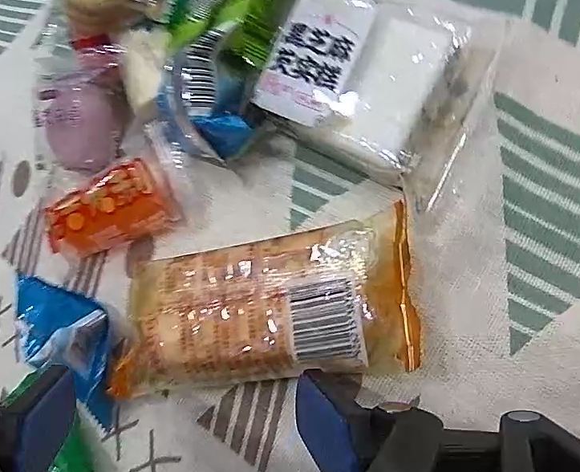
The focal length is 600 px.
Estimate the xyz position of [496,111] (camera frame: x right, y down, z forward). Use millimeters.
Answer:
(67, -39, 183)

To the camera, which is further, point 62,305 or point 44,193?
point 44,193

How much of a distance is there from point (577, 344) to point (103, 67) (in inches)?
7.92

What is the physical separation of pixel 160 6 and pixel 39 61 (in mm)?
116

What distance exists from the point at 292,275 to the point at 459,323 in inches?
2.05

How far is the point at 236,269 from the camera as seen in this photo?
0.171 meters

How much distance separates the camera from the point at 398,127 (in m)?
0.178

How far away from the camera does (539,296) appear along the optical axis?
0.551 feet

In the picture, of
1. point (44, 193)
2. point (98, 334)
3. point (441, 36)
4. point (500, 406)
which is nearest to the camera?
point (500, 406)

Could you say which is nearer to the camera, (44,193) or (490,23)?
(490,23)

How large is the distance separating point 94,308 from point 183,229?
0.143 feet

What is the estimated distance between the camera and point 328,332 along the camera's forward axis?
0.509 ft

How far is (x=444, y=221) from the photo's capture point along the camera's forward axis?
0.181 meters

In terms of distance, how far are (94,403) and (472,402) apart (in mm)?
124

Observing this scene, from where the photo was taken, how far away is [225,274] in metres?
0.171

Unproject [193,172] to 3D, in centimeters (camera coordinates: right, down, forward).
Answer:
(-3.6, -2.4, 22.0)

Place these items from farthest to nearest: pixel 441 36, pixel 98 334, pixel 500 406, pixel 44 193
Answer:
pixel 44 193
pixel 98 334
pixel 441 36
pixel 500 406

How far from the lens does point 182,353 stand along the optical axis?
0.173 m

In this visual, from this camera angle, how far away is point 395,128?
7.02 inches

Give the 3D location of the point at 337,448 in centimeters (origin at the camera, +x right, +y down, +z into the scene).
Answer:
(0.9, 3.7, 10.0)

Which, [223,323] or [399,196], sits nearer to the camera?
[223,323]

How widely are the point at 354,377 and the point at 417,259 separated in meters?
0.040

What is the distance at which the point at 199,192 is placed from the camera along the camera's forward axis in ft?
0.711
